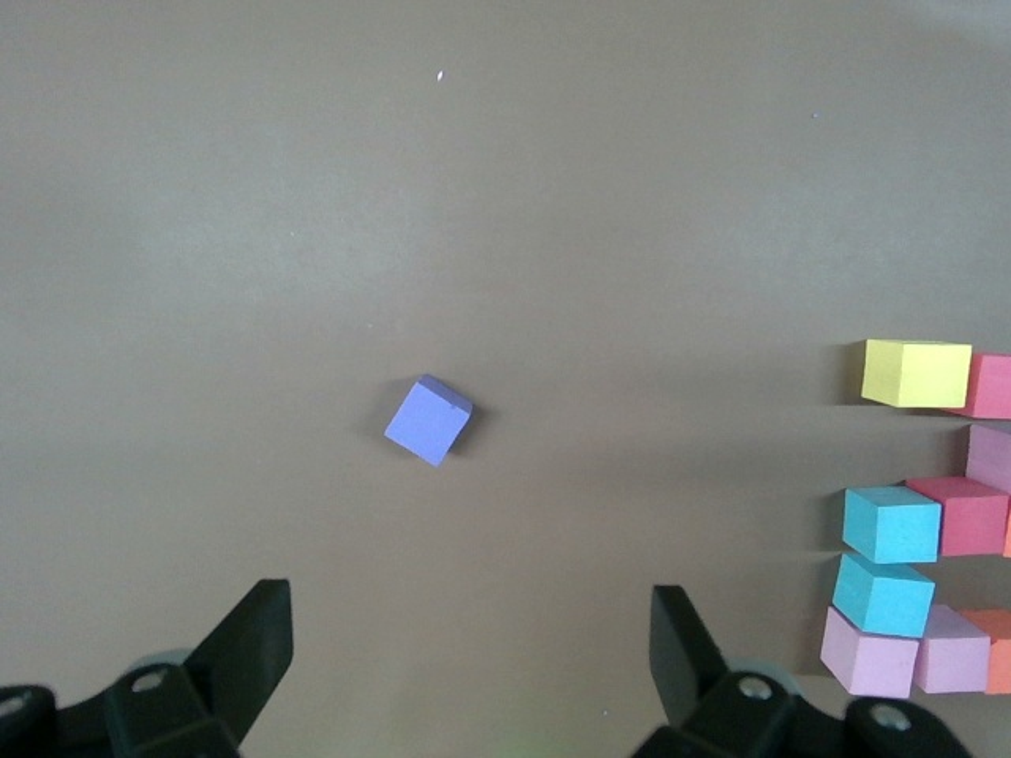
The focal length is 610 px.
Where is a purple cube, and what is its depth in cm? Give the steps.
Position in the image: (433, 414)
Edge pixels: (404, 403), (456, 436)
Span in the image = sqrt((456 - 404)**2 + (436 - 403)**2) = 62 px
Physical span ~ 5.7 cm
Depth = focal length * physical span / span in the image = 610 * 5.7 / 62 = 56.1 cm
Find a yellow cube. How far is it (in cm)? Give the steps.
Position in the image: (907, 375)
Edge pixels: (914, 405), (917, 341)
Span in the image = sqrt((917 - 914)**2 + (405 - 341)**2) = 64 px
Physical span ~ 5.9 cm
Depth = focal length * physical span / span in the image = 610 * 5.9 / 64 = 56.2 cm
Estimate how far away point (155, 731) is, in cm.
9.0
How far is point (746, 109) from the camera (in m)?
0.583
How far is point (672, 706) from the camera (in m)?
0.132
